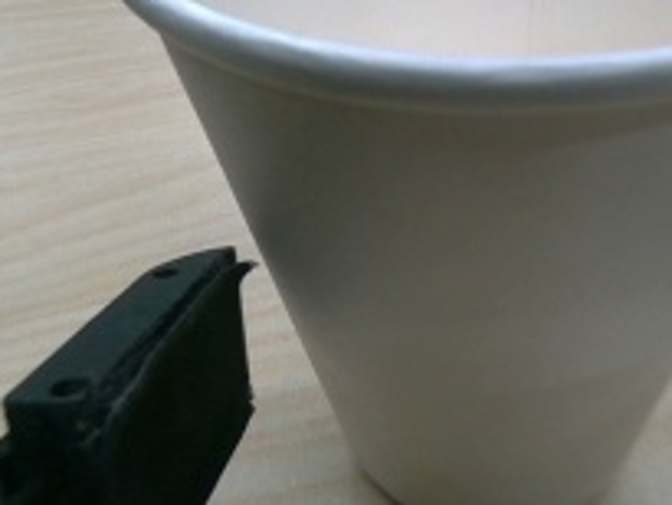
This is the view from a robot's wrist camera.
sensor-to-spot at (x=309, y=126) distance ... 0.06 m
sensor-to-spot at (x=270, y=96) distance ... 0.06 m
sensor-to-spot at (x=381, y=67) distance ... 0.05 m
